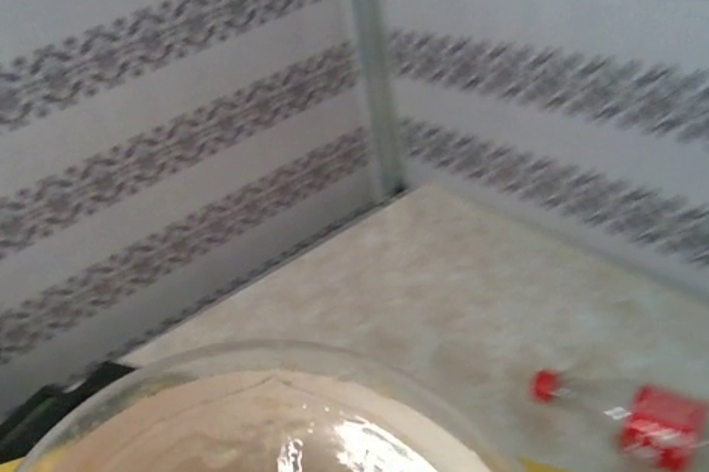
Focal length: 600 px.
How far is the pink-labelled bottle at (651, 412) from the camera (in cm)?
48.6
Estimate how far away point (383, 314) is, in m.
0.717
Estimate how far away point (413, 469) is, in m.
0.077
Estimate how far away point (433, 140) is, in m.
0.865
